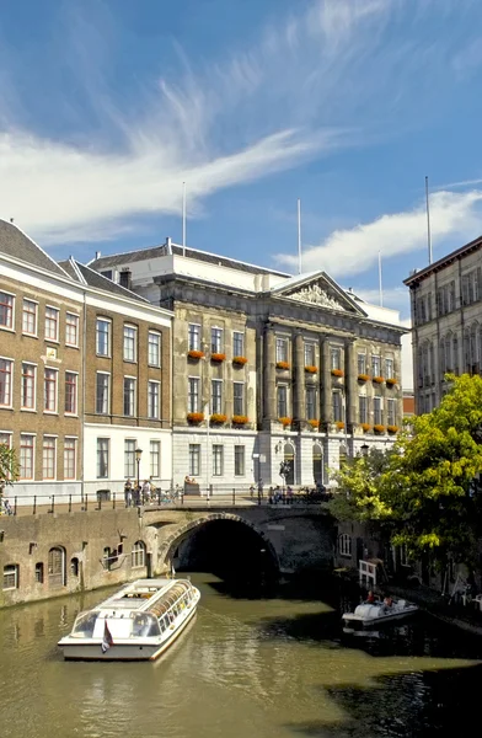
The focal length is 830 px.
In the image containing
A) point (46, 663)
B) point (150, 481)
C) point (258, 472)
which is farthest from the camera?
point (258, 472)

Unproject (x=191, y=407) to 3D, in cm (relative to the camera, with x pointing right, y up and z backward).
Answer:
(-409, -318, -6831)

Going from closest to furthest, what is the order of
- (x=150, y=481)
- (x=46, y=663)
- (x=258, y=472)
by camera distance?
(x=46, y=663) → (x=150, y=481) → (x=258, y=472)

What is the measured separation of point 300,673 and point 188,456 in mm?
35997

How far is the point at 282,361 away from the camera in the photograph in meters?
75.4

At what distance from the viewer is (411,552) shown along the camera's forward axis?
1527 inches

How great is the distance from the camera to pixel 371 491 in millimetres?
49531

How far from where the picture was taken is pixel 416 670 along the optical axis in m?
32.2

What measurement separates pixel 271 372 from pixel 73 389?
73.0 ft

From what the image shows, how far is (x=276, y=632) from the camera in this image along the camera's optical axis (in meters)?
39.4

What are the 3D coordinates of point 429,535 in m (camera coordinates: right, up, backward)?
(8.39, -7.41, -37.03)

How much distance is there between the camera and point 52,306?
54656mm

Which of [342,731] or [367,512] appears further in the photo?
[367,512]

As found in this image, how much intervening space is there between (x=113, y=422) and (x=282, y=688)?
3289cm

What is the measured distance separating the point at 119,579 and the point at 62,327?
55.7ft

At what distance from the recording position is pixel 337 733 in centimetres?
2527

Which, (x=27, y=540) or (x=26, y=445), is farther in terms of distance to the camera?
(x=26, y=445)

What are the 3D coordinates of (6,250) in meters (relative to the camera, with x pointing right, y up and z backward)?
(-14.89, 7.54, -52.94)

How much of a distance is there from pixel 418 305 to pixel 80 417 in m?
25.6

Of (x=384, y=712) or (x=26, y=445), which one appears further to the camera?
(x=26, y=445)

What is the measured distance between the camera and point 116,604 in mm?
36844

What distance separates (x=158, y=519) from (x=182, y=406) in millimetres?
14952

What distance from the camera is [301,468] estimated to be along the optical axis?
7556cm
